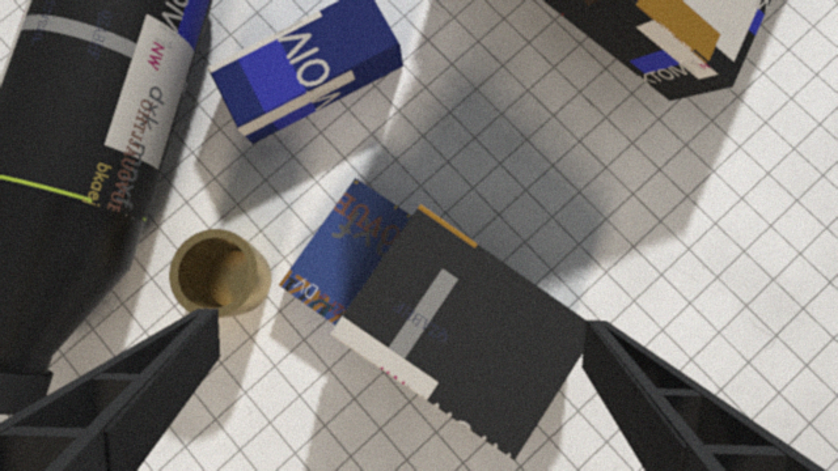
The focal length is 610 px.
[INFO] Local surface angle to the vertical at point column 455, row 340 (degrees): 81 degrees
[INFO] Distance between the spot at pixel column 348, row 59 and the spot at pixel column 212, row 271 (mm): 101 mm
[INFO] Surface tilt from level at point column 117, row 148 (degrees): 57 degrees
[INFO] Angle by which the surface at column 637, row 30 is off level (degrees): 90 degrees
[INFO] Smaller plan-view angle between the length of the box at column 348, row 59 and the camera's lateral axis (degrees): 28 degrees
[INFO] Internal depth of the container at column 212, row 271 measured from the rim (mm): 23 mm
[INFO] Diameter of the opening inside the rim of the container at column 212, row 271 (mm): 26 mm
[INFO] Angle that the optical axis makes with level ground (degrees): 80 degrees
